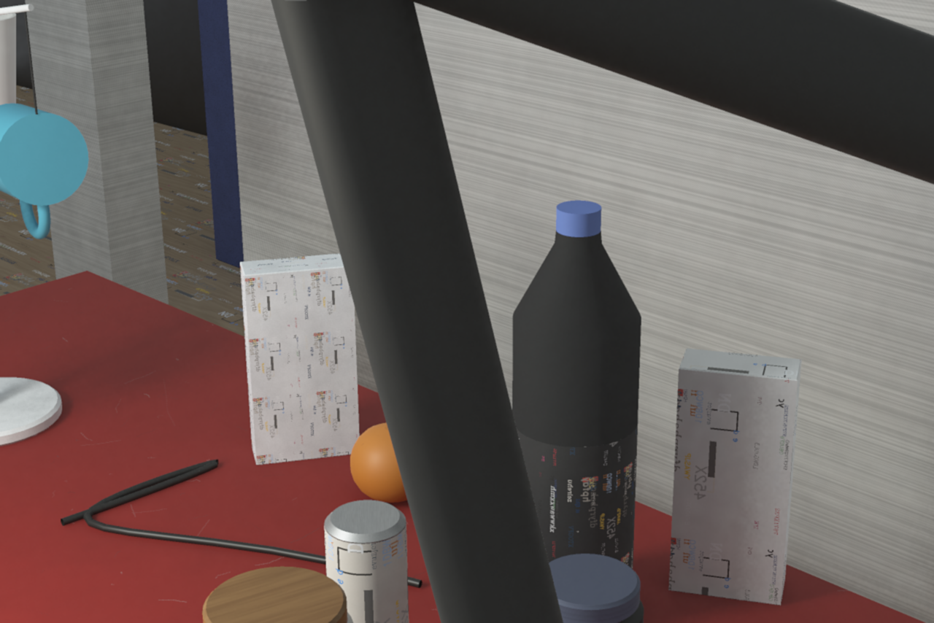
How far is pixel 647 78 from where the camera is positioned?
0.571 m

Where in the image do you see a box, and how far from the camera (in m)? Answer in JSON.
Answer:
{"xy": [733, 474], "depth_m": 1.137}

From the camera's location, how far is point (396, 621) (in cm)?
103.0

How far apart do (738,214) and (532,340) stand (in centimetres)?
47.0

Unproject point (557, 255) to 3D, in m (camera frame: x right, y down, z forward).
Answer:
(0.060, -0.037, 1.050)

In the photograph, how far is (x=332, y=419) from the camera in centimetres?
138.4

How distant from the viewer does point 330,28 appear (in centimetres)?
55.5

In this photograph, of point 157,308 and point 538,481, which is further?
point 157,308

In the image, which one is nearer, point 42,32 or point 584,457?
point 584,457

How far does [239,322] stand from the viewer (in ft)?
11.474

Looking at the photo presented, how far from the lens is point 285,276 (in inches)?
52.22

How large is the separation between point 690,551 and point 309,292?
0.395 meters

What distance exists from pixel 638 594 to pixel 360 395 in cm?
63.7

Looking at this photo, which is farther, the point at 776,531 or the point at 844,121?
the point at 776,531

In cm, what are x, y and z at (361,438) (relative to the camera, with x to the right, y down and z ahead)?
(-8.7, 10.5, 130.5)

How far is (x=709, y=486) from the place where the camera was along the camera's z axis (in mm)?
1146

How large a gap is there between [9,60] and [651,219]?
62.8 cm

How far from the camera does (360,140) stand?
1.869ft
